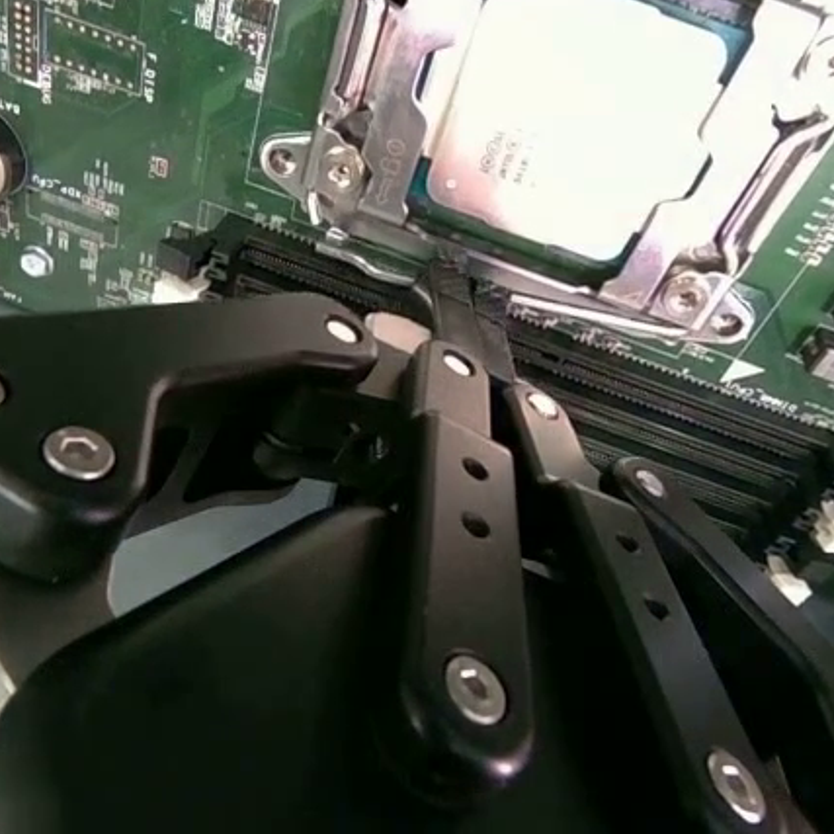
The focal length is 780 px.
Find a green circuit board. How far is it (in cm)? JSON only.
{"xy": [147, 34], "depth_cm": 14.3}
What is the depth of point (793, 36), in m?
0.12
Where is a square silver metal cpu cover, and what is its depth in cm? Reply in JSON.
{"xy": [584, 92], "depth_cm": 12.6}
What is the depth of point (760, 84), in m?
0.12
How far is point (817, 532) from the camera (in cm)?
16.3
